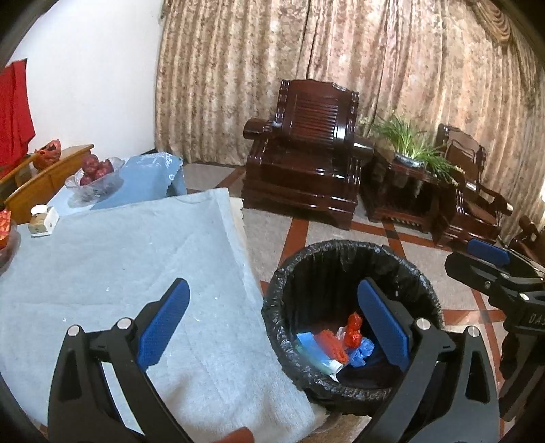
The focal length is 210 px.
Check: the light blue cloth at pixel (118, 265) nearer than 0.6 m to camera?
Yes
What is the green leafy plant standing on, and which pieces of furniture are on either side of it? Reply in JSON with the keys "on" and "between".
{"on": "small dark wooden table", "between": "two dark wooden chairs"}
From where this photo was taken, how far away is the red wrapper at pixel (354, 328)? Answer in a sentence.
The depth of the red wrapper at pixel (354, 328) is 0.44 m.
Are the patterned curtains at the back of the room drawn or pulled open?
The patterned curtains are drawn across.
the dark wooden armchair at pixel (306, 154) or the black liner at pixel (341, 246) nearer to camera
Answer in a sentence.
Between the dark wooden armchair at pixel (306, 154) and the black liner at pixel (341, 246), the one closer to the camera is the black liner.
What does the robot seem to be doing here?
It seems to be putting rubbish into a bin lined with a black bag, or picking some out of it.
